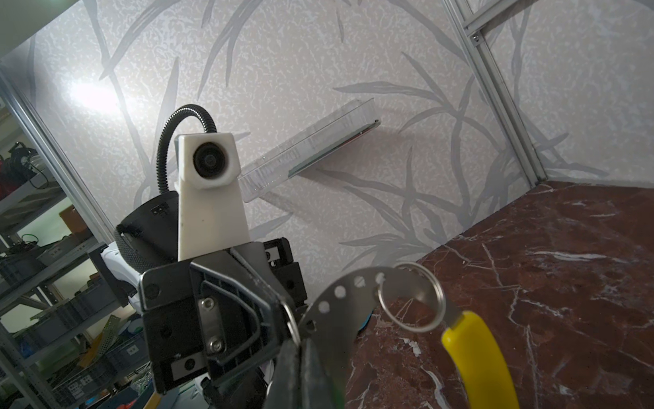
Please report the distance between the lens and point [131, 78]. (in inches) Roughly 24.3 inches from the viewpoint.
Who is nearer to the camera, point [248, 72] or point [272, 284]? Point [272, 284] sits closer.
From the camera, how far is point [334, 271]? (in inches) I'd estimate 29.7 inches.
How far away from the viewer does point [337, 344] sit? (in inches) Around 4.3 inches.
